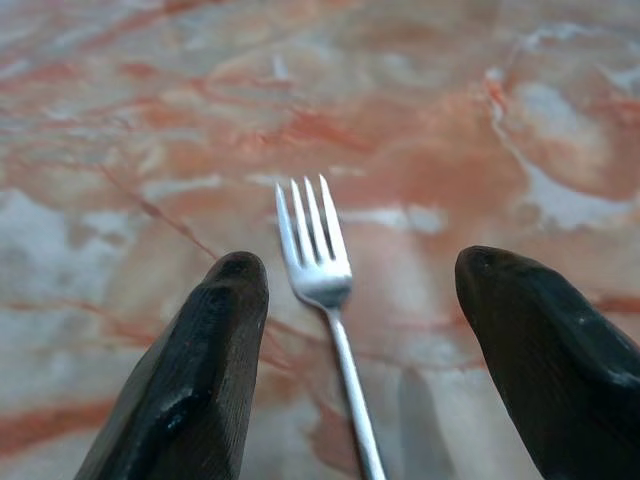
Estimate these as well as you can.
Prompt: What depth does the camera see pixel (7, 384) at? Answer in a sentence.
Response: From where the picture was taken, pixel (7, 384) is about 12.7 cm away.

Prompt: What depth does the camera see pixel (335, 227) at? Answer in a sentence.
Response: From where the picture was taken, pixel (335, 227) is about 16.5 cm away.

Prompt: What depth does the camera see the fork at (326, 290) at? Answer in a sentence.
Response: From where the picture was taken, the fork at (326, 290) is about 14.6 cm away.

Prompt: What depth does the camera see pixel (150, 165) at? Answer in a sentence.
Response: From where the picture was taken, pixel (150, 165) is about 19.3 cm away.

